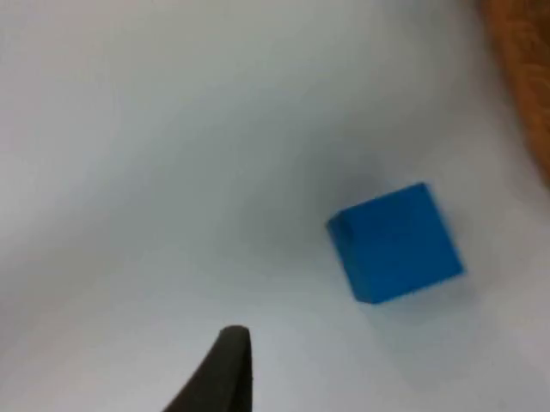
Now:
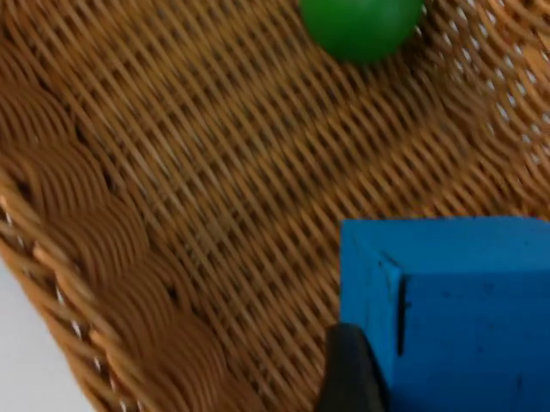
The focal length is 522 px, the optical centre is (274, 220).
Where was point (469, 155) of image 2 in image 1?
out of view
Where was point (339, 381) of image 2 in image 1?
on the gripper
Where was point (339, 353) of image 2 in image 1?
on the gripper
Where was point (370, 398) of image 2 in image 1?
on the gripper
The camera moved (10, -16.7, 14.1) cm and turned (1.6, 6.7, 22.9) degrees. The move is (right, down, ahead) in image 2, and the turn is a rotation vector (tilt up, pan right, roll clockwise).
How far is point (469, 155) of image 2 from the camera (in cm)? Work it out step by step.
Same point in image 1: out of view, so can't triangulate
Depth by eye ~ 20.8 cm
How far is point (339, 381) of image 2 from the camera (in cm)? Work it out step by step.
Same point in image 1: it moves with the camera, so can't triangulate
Depth by eye ~ 8.7 cm
